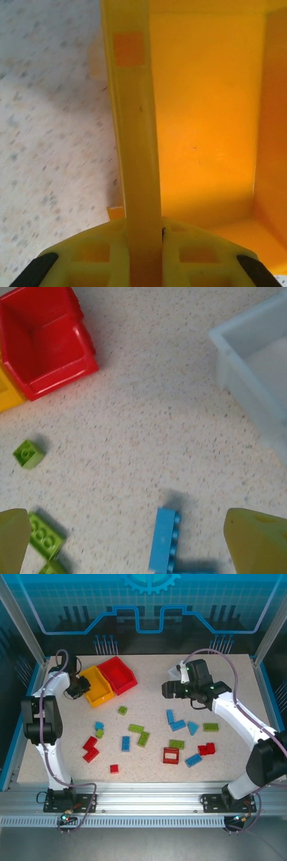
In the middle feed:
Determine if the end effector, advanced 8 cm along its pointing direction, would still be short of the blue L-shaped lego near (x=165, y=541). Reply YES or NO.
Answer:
YES.
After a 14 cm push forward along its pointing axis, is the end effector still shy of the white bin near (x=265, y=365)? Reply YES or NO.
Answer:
YES.
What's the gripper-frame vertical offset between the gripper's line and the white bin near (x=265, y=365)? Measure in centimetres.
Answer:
Up 1.8 cm.
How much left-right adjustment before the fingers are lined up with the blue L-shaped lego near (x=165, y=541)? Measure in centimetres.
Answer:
Right 4.2 cm.
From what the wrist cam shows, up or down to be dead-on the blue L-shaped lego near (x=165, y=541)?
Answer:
Down.
